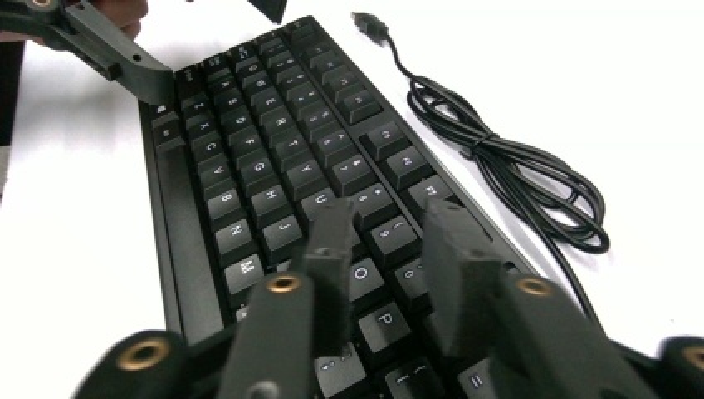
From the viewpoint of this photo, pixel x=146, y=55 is 13.7 cm away.
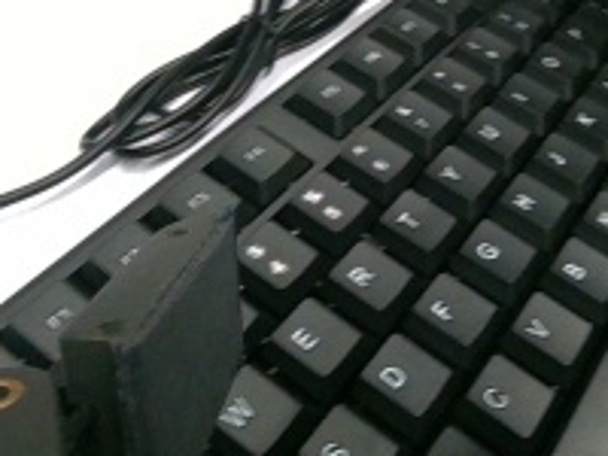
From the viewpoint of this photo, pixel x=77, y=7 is 22.8 cm away.
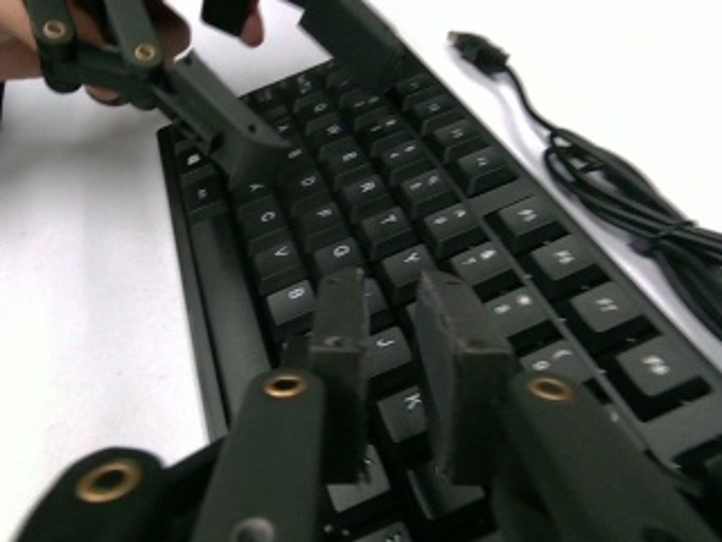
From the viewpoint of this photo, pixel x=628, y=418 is 12.0 cm away.
